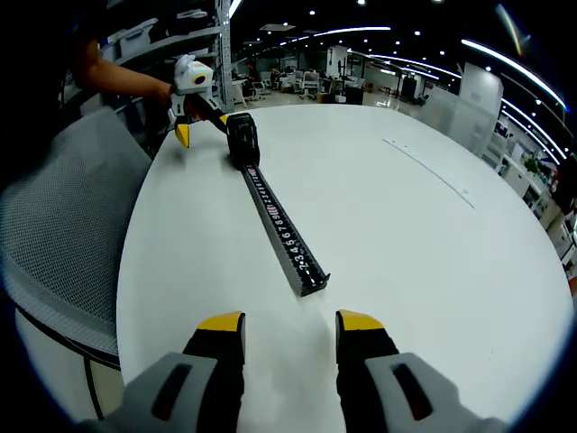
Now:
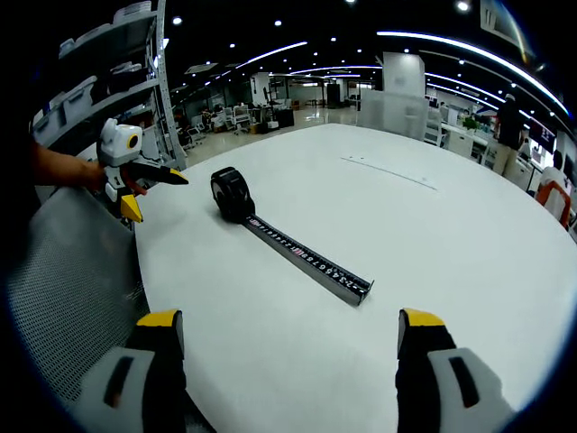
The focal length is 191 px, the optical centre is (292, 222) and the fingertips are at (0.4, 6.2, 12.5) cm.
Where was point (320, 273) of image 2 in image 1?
[279, 241]
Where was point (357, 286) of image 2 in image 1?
[310, 272]
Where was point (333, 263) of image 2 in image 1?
[299, 236]
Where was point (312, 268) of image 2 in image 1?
[274, 232]
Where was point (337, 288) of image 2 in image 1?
[288, 265]
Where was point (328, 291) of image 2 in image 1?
[279, 265]
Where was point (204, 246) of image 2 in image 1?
[198, 180]
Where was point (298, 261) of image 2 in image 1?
[267, 220]
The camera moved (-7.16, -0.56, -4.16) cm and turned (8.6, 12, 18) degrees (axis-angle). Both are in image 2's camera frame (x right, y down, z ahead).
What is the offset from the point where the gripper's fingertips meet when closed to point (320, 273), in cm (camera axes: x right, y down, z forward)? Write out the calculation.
In image 1: (279, 241)
Lens distortion: small
Corrected for the turn = (279, 241) rotated by (-8.6, -12, -18) degrees = (249, 281)
Disparity in x = 249 − 320 = -71 px
Pixels from centre = 249 − 292 = -43 px
Depth = (focal length × move right − pixels from centre × move ahead) / disparity = (191 × (-7.16) − (-43) × (-4.16)) / (-71) = (-1367.56 − 178.88) / (-71) = -1546.44 / (-71) = 21.8 cm
Right of the camera ≈ 3.3 cm
Down from the camera ≈ 6.0 cm
Offset = (right, down, depth) − fingertips = (3.3, 6.0, 21.8) − (0.4, 6.2, 12.5) = (2.9, -0.2, 9.3) cm
Between the fingers? no
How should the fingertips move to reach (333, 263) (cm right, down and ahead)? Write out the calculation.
In image 1: (299, 236)
Lens distortion: small
Corrected for the turn = (299, 236) rotated by (-8.6, -12, -18) degrees = (268, 269)
Disparity in x = 268 − 333 = -65 px
Pixels from centre = 268 − 292 = -24 px
Depth = (focal length × move right − pixels from centre × move ahead) / disparity = (191 × (-7.16) − (-24) × (-4.16)) / (-65) = (-1367.56 − 99.84) / (-65) = -1467.4 / (-65) = 22.6 cm
Right of the camera ≈ 4.9 cm
Down from the camera ≈ 5.0 cm
Offset = (right, down, depth) − fingertips = (4.9, 5.0, 22.6) − (0.4, 6.2, 12.5) = (4.5, -1.2, 10.1) cm
Between the fingers? no
